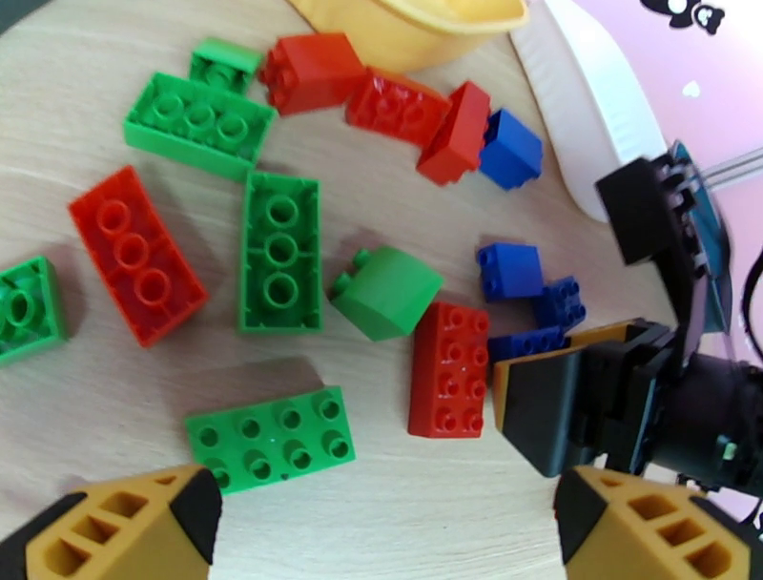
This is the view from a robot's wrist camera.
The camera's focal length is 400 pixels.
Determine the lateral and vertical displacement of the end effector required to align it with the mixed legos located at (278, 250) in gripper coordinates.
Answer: Left 4.4 cm and up 3.0 cm.
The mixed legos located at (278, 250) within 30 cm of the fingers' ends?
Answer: Yep.
